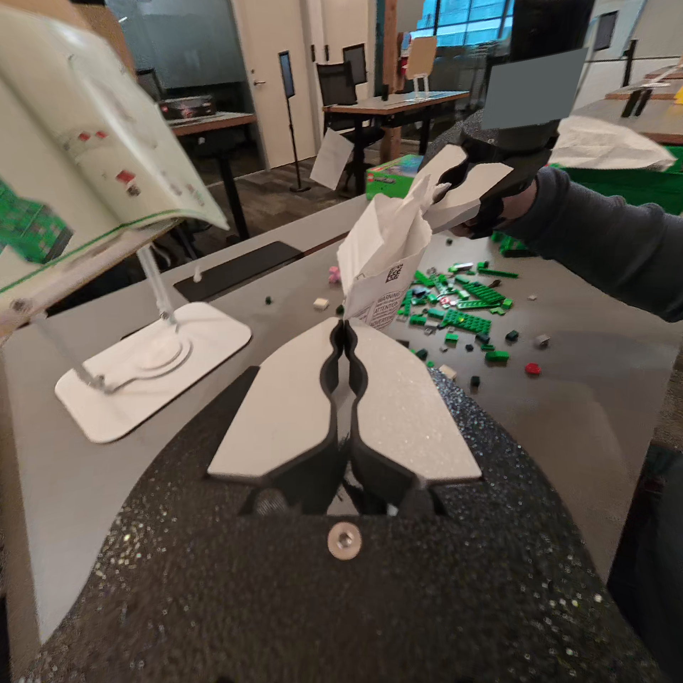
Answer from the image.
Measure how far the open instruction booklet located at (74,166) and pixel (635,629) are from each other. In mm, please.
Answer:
Approximately 626 mm.
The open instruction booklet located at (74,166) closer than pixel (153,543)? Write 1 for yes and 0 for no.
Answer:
0
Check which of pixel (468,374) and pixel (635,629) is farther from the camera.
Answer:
Pixel (468,374).
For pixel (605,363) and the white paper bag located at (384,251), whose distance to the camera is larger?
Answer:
Pixel (605,363).
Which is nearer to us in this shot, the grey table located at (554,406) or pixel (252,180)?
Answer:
The grey table located at (554,406).
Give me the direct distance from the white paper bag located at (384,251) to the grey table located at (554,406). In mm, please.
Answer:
Approximately 310 mm.
